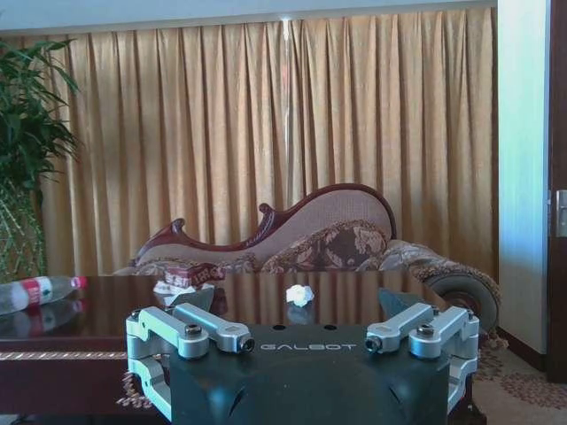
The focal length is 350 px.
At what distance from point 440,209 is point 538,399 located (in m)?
1.368

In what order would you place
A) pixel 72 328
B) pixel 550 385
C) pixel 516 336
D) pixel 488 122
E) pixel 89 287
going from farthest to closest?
pixel 488 122, pixel 516 336, pixel 550 385, pixel 89 287, pixel 72 328

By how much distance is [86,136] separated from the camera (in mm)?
2765

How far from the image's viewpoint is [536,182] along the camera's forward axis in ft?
6.177

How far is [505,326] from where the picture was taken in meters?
2.224

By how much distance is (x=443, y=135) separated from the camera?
8.683ft

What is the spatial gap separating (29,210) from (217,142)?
1345 mm

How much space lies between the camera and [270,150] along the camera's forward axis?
2687 mm

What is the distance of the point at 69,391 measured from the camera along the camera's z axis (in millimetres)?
622

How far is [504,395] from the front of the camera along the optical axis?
1.726 metres

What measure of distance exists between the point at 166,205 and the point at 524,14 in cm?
267.3

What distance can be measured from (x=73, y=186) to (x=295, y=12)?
7.212 ft

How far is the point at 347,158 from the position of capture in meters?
2.714

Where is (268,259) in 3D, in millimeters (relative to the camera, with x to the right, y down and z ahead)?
(-63, 260, 2004)

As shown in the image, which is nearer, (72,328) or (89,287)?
(72,328)

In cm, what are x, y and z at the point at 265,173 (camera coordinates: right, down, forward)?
(-11.2, -32.4, 269.7)

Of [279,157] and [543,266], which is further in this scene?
[279,157]

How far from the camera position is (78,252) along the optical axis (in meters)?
2.810

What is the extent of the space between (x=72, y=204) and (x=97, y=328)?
100.58 inches

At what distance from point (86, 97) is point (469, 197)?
10.250 ft

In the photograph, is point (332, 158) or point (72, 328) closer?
point (72, 328)

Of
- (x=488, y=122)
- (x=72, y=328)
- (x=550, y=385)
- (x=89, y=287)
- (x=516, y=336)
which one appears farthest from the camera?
(x=488, y=122)

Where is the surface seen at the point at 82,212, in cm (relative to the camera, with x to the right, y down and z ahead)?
(-160.6, -1.5, 280.7)
